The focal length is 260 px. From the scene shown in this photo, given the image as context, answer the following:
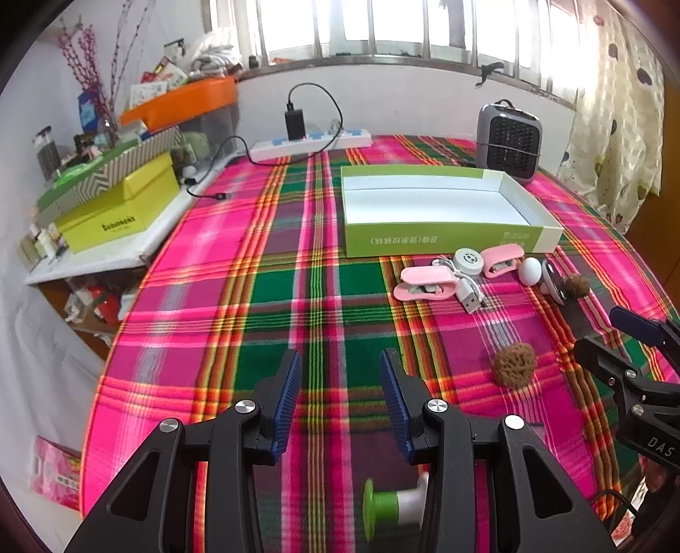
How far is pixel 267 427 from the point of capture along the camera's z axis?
70mm

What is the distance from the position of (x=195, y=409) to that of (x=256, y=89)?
70.9 cm

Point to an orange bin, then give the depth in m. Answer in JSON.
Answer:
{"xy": [183, 102], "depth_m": 0.358}

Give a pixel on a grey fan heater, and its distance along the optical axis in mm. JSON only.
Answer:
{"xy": [508, 143], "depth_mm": 302}

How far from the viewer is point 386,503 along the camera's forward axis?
0.085 metres

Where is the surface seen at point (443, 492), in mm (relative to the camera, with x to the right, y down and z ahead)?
(24, 47, 44)

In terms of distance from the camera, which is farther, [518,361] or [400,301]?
[400,301]

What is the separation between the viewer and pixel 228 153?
0.556 meters

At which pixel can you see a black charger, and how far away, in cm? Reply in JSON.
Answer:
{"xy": [295, 125], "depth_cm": 45.1}

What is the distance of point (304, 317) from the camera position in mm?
193

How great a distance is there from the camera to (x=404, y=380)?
0.300 feet

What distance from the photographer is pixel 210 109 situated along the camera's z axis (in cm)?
40.3

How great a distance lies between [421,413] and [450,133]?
0.736 metres

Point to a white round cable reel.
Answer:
(468, 260)

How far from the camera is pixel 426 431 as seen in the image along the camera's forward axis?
7.0cm

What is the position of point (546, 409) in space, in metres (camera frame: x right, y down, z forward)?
(0.137, 0.080, 0.120)

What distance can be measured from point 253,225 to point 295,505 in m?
0.276

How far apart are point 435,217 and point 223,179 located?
0.379 meters

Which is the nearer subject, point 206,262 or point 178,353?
point 178,353

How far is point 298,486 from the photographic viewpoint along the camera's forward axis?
111 millimetres

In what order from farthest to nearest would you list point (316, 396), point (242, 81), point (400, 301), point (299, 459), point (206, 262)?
point (242, 81) > point (206, 262) > point (400, 301) > point (316, 396) > point (299, 459)
